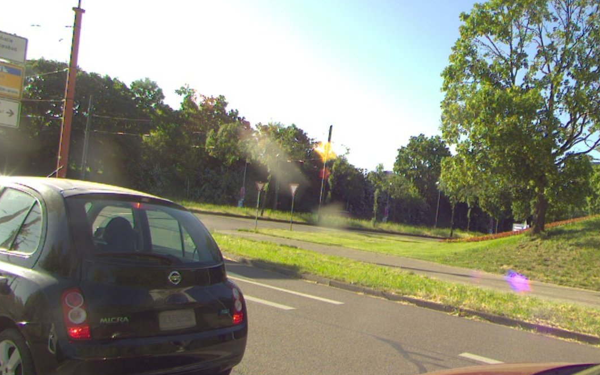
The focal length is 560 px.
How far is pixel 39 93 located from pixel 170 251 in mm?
72449

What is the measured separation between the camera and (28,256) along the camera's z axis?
4.52 meters

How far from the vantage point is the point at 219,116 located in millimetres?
77074

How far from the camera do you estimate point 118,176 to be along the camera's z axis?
7371 cm

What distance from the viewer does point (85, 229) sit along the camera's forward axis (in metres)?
3.94

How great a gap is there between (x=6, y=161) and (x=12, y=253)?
7368 centimetres

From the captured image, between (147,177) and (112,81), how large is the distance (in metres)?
11.6

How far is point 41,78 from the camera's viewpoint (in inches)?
2796

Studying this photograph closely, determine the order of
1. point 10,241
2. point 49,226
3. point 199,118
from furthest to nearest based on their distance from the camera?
point 199,118 > point 10,241 > point 49,226

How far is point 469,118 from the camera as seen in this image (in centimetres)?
2230

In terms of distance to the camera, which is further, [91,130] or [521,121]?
[91,130]

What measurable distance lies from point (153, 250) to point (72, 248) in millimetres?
510

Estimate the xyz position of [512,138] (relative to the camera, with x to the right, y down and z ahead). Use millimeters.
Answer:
(7316, -1659, 18641)

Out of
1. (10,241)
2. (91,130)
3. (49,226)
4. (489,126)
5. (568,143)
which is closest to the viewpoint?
(49,226)

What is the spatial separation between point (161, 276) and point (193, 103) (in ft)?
250

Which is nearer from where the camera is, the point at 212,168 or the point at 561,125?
the point at 561,125

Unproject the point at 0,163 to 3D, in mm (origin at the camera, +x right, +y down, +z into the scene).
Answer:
(-33246, -2413, 70902)

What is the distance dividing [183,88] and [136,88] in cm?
567

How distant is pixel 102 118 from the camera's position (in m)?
68.2

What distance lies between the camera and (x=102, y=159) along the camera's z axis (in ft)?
230

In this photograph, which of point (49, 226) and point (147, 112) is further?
point (147, 112)

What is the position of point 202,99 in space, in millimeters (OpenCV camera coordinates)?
(-12957, -11422, 81652)

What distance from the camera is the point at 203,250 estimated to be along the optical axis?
4490 mm
